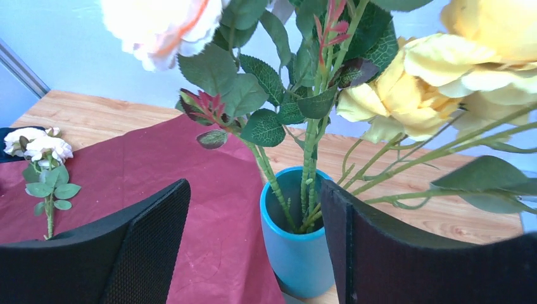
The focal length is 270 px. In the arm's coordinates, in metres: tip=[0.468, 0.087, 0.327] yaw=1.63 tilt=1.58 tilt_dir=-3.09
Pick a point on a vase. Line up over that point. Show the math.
Vase: at (299, 256)
Going straight down, the gripper lands at: (280, 293)
Gap right in the picture ≈ 0.023 m
Gap up in the picture ≈ 0.007 m
Picture right, in the arm's axes = (cos(yaw), sin(yaw)) = (cos(1.63), sin(1.63)) = (-0.059, 0.998)
Picture up, in the arm's axes = (-sin(yaw), cos(yaw)) = (-0.998, -0.059)
Move = gap right × picture right + gap up × picture up = 0.023 × (-0.059, 0.998) + 0.007 × (-0.998, -0.059) = (-0.008, 0.023) m
Target = tip + move = (0.468, 0.087) + (-0.008, 0.023) = (0.460, 0.110) m
Distance to move = √((-0.008)² + 0.023²) = 0.024 m
Lined up to begin with (within 0.02 m)? 0.024 ≥ 0.02, so no
